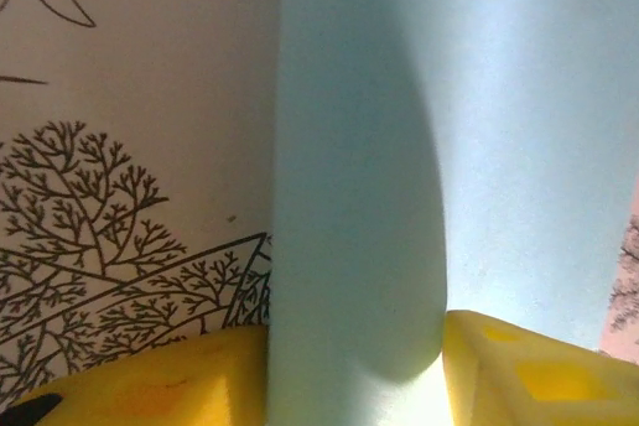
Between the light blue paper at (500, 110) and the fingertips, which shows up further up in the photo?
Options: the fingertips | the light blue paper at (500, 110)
the light blue paper at (500, 110)
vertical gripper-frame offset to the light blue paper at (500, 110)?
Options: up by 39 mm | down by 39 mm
up by 39 mm
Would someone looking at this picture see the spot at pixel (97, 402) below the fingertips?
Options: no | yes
yes
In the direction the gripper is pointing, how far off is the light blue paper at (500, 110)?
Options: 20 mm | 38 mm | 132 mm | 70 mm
20 mm
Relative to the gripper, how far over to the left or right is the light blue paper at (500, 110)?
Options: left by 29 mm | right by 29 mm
right by 29 mm
